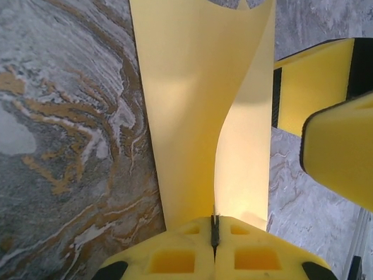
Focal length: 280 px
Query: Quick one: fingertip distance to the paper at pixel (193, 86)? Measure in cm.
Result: Estimated at 5.1 cm.
